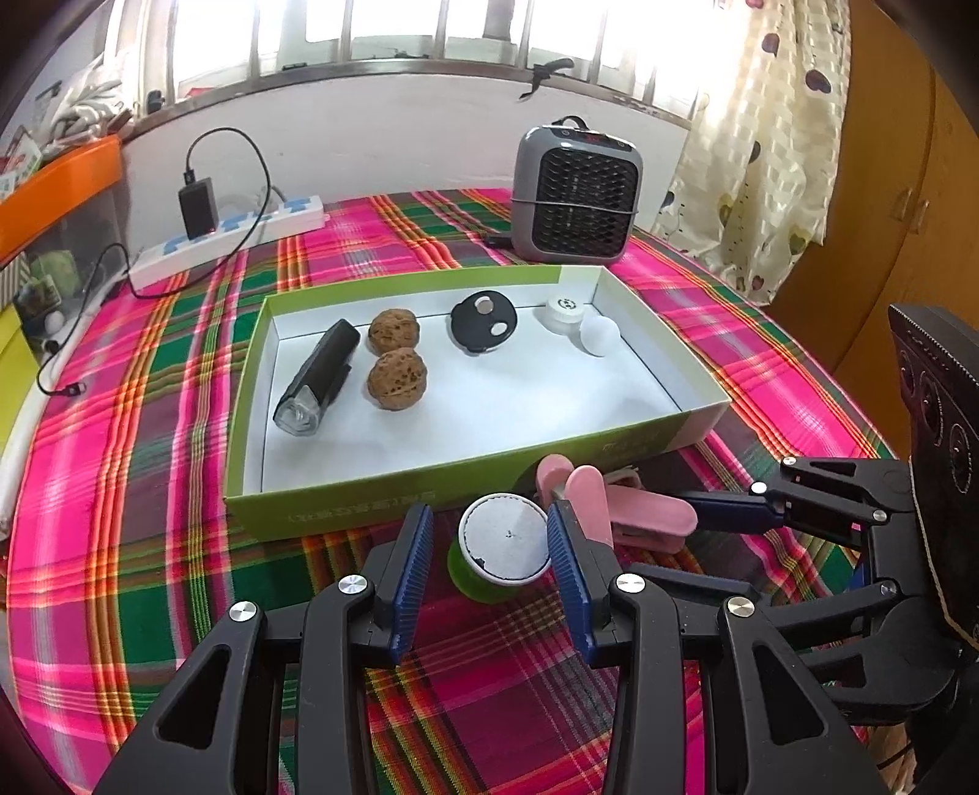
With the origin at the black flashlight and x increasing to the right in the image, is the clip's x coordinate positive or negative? Positive
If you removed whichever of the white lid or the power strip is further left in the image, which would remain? The white lid
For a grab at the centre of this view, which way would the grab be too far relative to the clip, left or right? Left
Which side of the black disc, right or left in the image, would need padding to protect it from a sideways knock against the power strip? Left
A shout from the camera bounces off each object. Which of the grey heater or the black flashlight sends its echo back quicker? The black flashlight
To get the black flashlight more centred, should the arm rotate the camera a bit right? No
